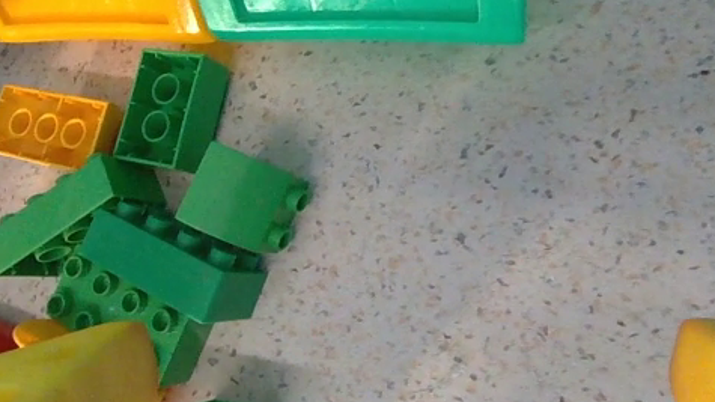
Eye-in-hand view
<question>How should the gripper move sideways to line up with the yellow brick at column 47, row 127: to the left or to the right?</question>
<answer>left</answer>
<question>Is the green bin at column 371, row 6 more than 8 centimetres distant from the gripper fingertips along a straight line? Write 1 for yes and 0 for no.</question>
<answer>1</answer>
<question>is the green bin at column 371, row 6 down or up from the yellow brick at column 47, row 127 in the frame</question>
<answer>up</answer>
